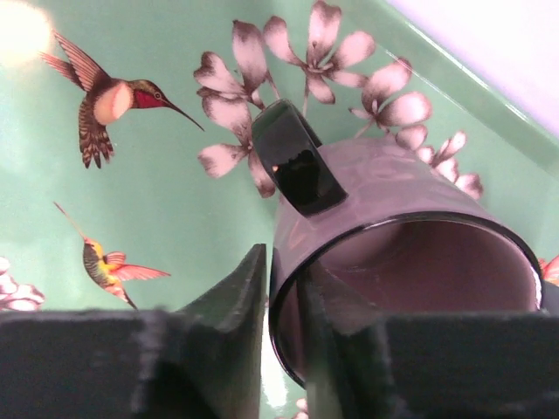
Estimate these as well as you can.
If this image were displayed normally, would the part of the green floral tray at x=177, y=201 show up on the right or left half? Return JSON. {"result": "left"}
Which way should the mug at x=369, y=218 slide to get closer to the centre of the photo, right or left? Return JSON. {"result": "left"}
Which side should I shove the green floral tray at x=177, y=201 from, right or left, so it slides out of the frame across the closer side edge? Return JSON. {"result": "right"}
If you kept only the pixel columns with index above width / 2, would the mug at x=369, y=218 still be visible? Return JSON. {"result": "yes"}
